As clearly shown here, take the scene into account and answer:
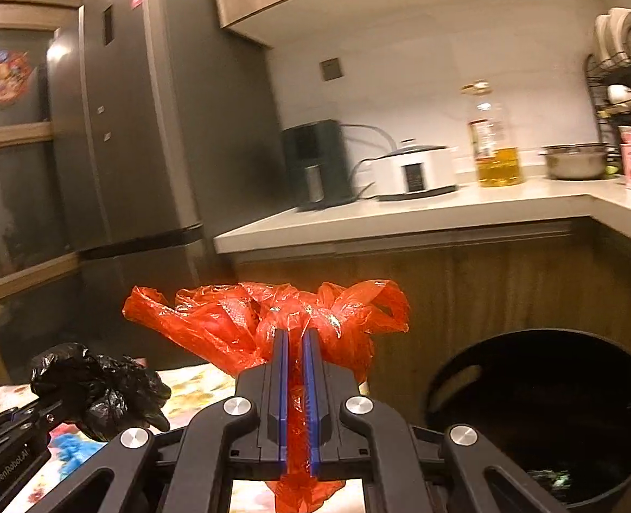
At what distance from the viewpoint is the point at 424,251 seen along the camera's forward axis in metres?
0.748

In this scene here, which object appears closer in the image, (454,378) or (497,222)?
(454,378)

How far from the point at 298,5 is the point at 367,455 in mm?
1249

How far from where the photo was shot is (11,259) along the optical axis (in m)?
0.915

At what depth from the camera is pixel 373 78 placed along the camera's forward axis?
3.862 ft

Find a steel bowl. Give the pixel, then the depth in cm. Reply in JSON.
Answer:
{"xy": [574, 162], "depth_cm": 78.6}

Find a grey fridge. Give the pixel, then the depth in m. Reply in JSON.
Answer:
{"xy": [145, 121], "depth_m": 0.778}

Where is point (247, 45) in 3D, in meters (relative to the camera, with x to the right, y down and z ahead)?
(-0.262, -0.857, 1.148)

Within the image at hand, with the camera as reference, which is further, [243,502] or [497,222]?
[497,222]

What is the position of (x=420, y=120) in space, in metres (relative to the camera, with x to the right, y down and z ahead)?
(0.403, -0.513, 1.158)

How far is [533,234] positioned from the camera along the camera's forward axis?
2.087 ft

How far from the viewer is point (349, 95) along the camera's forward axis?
4.039 feet

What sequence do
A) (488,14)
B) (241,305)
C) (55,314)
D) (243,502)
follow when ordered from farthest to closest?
1. (55,314)
2. (488,14)
3. (243,502)
4. (241,305)

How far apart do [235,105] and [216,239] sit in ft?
1.628

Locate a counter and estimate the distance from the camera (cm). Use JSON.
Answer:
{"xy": [459, 208], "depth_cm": 68.1}

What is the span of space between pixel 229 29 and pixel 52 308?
1313mm

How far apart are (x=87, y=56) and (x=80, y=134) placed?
0.290 metres

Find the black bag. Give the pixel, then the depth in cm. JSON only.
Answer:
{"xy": [101, 390], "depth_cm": 16.5}

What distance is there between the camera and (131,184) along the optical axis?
860mm

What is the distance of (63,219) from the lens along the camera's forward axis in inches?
46.02

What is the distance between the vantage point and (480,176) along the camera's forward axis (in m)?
0.965

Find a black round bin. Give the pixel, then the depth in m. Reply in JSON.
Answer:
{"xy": [552, 447], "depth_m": 0.268}

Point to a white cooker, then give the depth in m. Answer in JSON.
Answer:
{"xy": [411, 171], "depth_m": 0.923}
